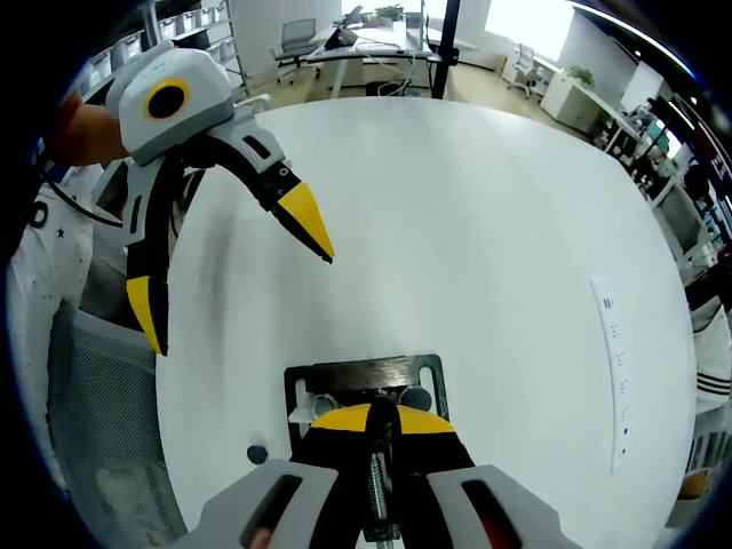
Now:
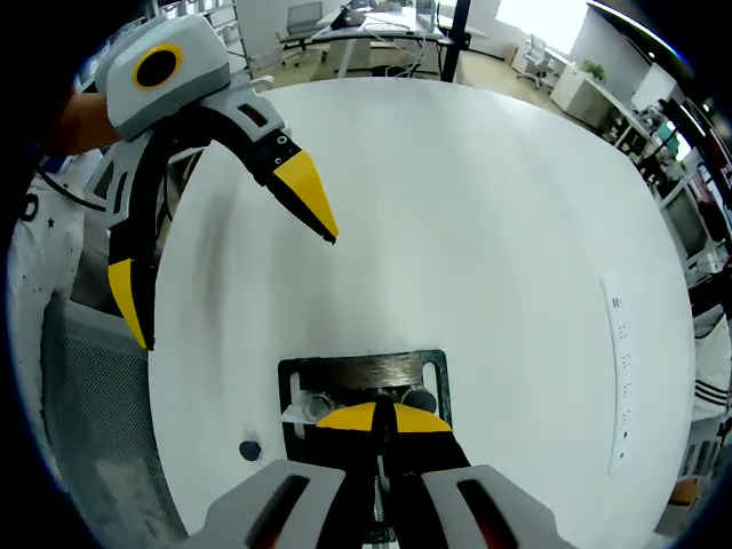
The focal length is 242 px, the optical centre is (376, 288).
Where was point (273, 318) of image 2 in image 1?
[277, 328]
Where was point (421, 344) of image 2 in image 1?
[417, 349]
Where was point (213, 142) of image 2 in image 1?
[216, 166]
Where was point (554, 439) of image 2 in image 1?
[553, 437]
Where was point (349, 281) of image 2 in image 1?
[347, 292]
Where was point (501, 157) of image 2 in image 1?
[489, 169]
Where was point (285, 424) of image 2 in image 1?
[291, 425]
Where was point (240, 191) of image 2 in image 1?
[241, 209]
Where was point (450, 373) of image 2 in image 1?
[445, 375]
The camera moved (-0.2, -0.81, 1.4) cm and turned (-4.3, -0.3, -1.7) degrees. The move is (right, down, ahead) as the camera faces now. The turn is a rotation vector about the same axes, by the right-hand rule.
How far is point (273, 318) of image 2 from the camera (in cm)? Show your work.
In image 1: (277, 328)
Lens distortion: too large to triangulate
Estimated depth ≈ 19.6 cm
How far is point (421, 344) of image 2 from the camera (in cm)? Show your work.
In image 1: (417, 349)
Lens distortion: small
With the camera's turn undone = (417, 349) rotated by (4.3, 0.3, 1.7) degrees = (416, 331)
Disparity in y = 331 − 344 = -13 px
Pixels from centre = 331 − 288 = 43 px
Depth = (focal length × move down − pixels from centre × move ahead) / disparity = (242 × (-0.81) − 43 × 1.4) / (-13) = (-196.02 − 60.2) / (-13) = -256.22 / (-13) = 19.7 cm
